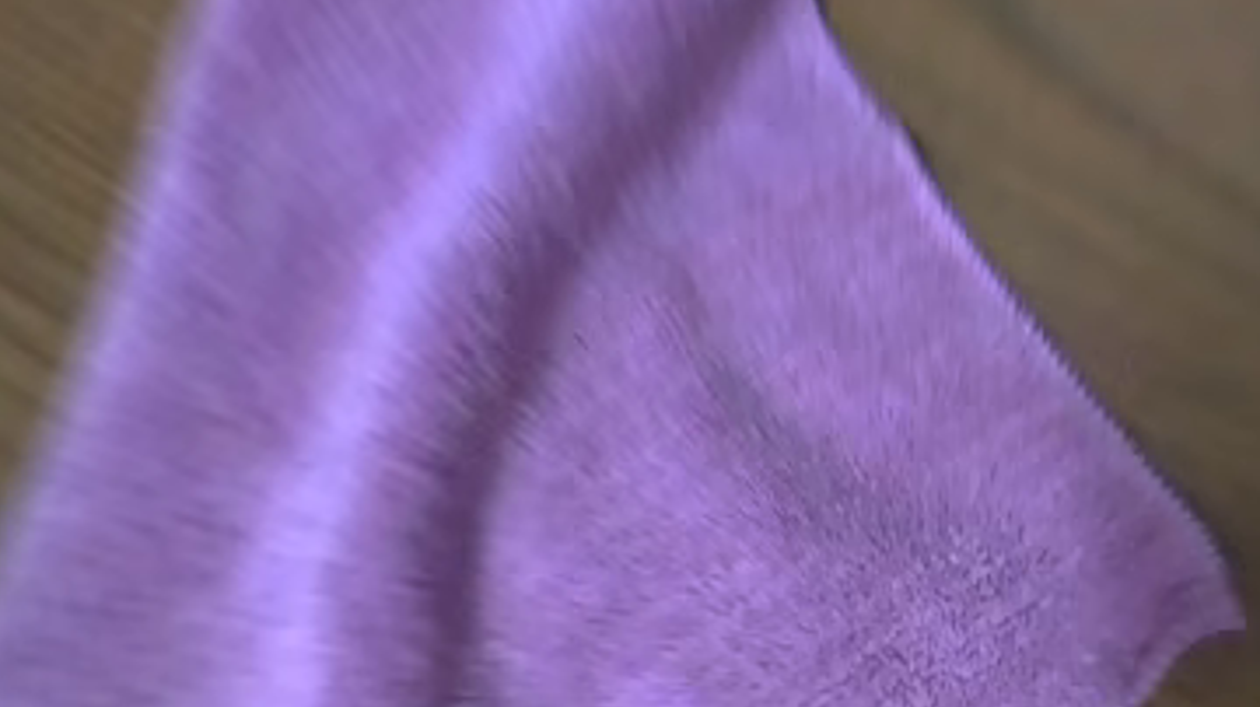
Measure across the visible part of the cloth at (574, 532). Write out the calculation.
Physical size ~ 24.8 cm
Edge pixels: (5, 532), (1198, 532)
Apparent size = 1198 - 5 = 1193 px
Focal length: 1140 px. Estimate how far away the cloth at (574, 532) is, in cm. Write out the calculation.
Distance from the camera = focal length * physical size / apparent size = 1140 * 24.8 / 1193 = 23.7 cm
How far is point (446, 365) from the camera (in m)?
0.241
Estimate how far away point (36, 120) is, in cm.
26.2
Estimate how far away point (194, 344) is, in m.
0.248
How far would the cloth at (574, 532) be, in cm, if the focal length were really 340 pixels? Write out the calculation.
Distance from the camera = focal length * physical size / apparent size = 340 * 24.8 / 1193 = 7.1 cm
